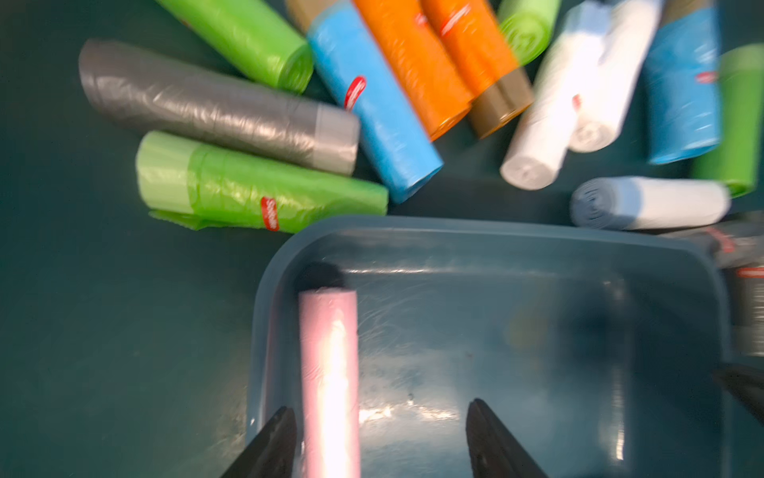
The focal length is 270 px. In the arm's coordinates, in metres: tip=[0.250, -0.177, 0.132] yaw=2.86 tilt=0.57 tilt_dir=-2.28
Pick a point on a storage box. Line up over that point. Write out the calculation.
Storage box: pixel (455, 225)
Spot straight below the gripper: (345, 344)
Offset right in the picture ≈ 0.061 m
Offset up in the picture ≈ 0.070 m
Picture right, in the arm's axes = (cos(yaw), sin(yaw)) = (cos(2.86), sin(2.86)) = (-0.961, 0.278)
Picture up, in the arm's axes = (-sin(yaw), cos(yaw)) = (-0.278, -0.961)
Move = offset right · picture right + offset up · picture up = 0.061 · (-0.961, 0.278) + 0.070 · (-0.278, -0.961) = (-0.078, -0.050) m
New position = tip + move = (0.250, -0.177) + (-0.078, -0.050) = (0.172, -0.227) m
Length of the move = √((-0.078)² + (-0.050)²) = 0.093 m
Lined up before the move (within 0.02 m)? 0.093 ≥ 0.02, so no
